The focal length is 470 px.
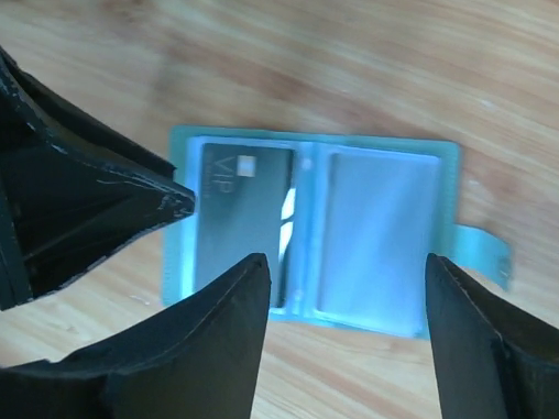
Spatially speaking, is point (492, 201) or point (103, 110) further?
point (103, 110)

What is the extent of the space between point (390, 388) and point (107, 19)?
26.4 cm

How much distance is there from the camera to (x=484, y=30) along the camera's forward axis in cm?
22.4

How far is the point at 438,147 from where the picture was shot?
0.765 feet

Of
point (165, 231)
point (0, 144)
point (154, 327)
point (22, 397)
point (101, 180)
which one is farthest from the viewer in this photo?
point (165, 231)

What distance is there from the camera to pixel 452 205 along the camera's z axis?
23.2cm

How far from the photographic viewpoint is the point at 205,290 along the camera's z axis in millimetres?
114

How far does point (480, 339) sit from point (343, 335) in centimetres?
18.4

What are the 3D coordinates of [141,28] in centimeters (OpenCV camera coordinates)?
(-7.7, -10.3, 28.1)

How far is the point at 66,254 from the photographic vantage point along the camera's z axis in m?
0.202

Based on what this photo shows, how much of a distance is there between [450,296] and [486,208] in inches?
5.69

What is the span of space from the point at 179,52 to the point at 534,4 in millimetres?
190

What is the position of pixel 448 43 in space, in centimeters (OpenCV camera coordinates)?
(8.6, -8.5, 23.0)

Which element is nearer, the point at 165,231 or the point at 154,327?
the point at 154,327

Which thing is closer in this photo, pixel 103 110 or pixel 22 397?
pixel 22 397

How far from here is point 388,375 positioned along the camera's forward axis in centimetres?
25.1

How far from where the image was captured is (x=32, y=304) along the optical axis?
0.318 m

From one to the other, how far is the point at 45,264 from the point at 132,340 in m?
0.127

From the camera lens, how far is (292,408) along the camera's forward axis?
0.886 feet

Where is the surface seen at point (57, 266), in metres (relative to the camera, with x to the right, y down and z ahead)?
(-0.085, 0.023, 0.198)

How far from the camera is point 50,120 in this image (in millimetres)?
164

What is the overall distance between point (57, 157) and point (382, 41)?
0.161 metres

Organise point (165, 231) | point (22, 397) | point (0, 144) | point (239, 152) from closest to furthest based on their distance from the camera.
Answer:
point (22, 397) → point (0, 144) → point (239, 152) → point (165, 231)
